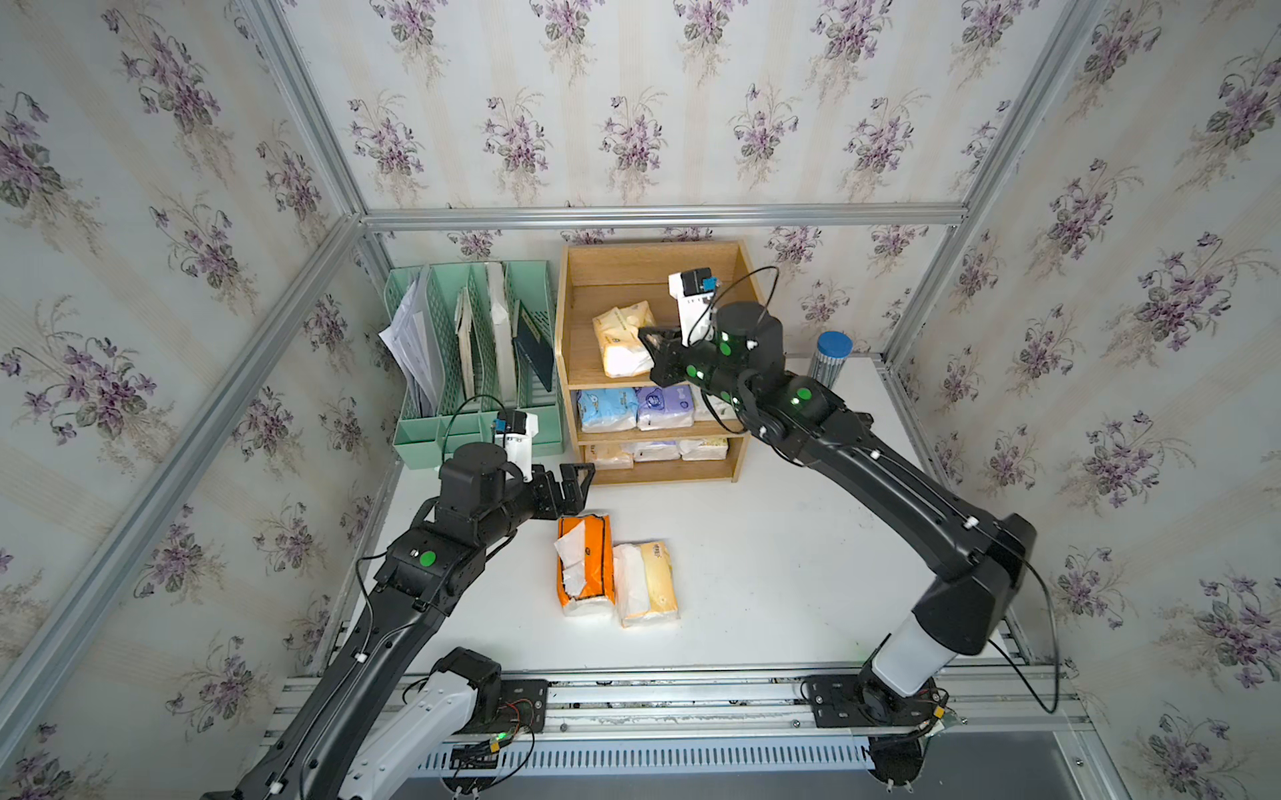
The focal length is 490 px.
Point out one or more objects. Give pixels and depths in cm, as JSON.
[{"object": "white-blue tissue pack bottom shelf", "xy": [658, 450], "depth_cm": 97.9}]
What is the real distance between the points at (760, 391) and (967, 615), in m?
0.277
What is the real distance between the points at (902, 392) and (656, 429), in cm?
72.8
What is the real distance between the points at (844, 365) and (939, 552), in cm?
61.0
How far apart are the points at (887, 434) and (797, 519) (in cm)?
30.3
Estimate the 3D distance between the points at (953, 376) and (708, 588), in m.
0.701
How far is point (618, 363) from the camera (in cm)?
69.1
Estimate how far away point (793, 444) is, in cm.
51.0
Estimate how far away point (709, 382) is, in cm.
58.6
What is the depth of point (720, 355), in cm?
53.6
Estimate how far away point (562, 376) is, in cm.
72.9
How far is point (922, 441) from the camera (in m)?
1.131
